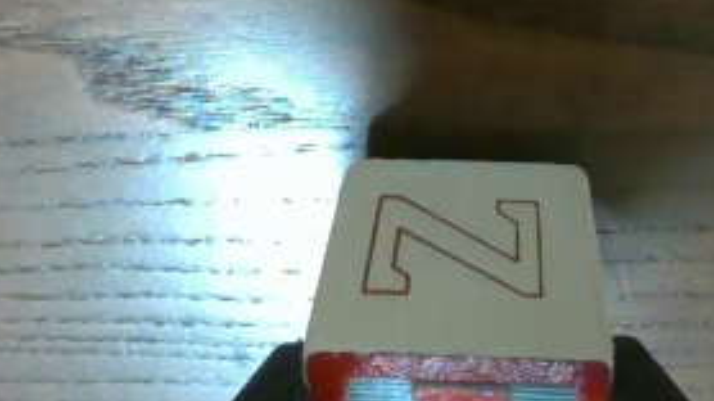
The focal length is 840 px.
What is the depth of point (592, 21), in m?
0.10
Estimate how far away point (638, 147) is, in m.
0.11
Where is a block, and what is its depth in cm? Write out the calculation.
Pixel: (461, 332)
Opposite edges: (306, 342), (609, 349)
Size in the image = √((609 - 306)² + (349 - 342)²) = 303 px
True size ≈ 2.9 cm
Distance from the camera = focal length × true size / size in the image = 840 × 2.9 / 303 = 8.0 cm
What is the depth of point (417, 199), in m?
0.10
